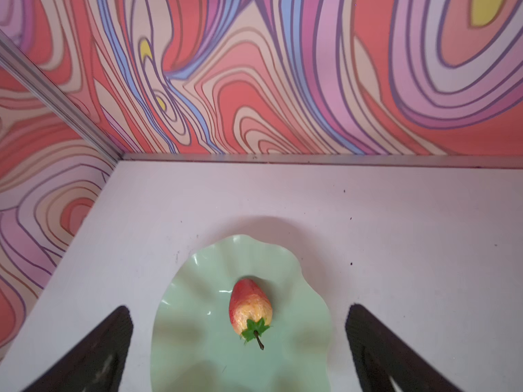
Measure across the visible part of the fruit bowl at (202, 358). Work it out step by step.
Real size ≈ 22.7 cm
Edges: (156, 313), (329, 313)
Size in the image = 329 - 156 = 173 px
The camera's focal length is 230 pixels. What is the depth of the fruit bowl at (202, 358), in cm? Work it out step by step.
Distance from the camera = focal length × real size / size in the image = 230 × 22.7 / 173 = 30.2 cm
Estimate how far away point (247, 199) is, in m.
0.445
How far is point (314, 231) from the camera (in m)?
0.369
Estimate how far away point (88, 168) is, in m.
0.652
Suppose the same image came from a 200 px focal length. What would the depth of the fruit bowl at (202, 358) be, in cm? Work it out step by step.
Distance from the camera = focal length × real size / size in the image = 200 × 22.7 / 173 = 26.2 cm
